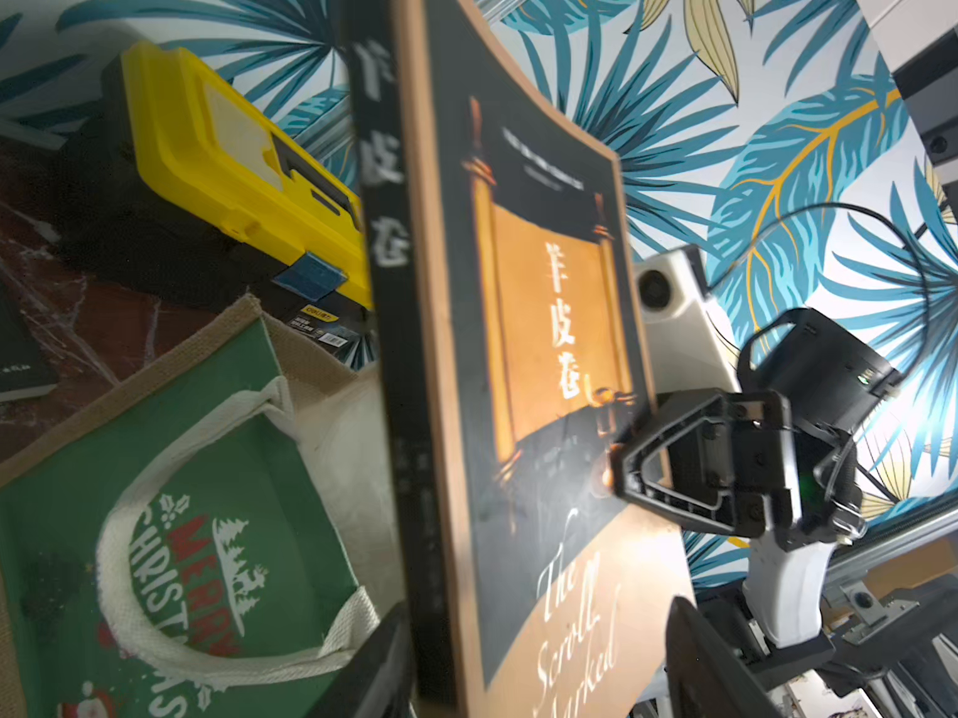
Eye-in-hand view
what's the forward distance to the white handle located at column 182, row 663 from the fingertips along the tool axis Roughly 71 mm.
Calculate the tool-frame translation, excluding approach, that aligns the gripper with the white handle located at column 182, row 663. Left by 187 mm, down by 138 mm.
